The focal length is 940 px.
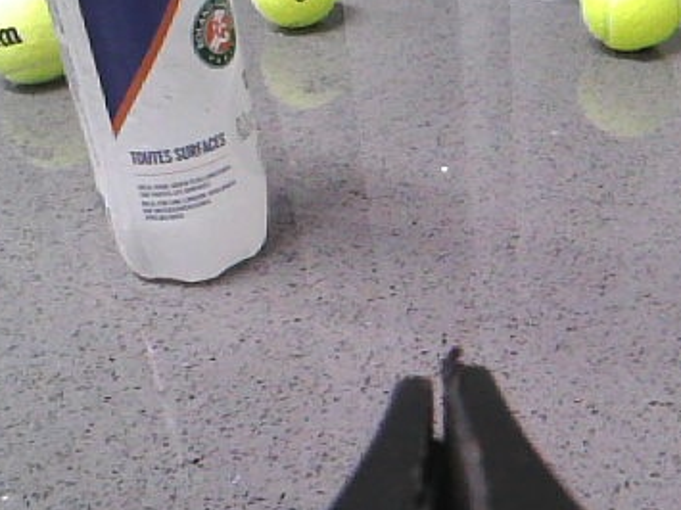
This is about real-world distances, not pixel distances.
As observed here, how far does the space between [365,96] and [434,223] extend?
15.7cm

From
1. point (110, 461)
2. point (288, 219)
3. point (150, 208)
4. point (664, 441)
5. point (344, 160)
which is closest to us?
point (664, 441)

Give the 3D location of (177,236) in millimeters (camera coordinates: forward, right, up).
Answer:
(420, -70, 8)

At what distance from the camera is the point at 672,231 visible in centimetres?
43.8

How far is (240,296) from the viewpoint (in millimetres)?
430

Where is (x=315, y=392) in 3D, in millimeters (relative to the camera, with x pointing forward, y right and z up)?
(373, -9, -53)

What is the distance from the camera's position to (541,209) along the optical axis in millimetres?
464

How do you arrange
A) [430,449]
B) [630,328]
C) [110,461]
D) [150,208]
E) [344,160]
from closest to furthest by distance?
[430,449] → [110,461] → [630,328] → [150,208] → [344,160]

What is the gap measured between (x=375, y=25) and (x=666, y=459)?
1.459 ft

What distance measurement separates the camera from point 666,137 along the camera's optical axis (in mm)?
513

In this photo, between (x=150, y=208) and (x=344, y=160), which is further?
(x=344, y=160)

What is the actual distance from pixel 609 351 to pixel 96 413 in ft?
0.657

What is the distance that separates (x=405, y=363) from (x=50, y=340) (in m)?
0.152

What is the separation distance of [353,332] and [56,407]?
0.118m

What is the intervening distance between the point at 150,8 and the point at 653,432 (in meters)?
0.241

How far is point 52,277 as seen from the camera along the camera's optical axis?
1.500 ft

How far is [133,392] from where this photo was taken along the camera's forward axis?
0.385 meters

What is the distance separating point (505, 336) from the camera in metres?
0.388

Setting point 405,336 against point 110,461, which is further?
point 405,336

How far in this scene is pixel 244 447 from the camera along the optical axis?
1.161 ft

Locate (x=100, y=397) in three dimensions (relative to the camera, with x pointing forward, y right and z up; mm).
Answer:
(385, -92, -55)

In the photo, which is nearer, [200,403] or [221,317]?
[200,403]

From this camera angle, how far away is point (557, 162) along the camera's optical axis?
1.649 ft
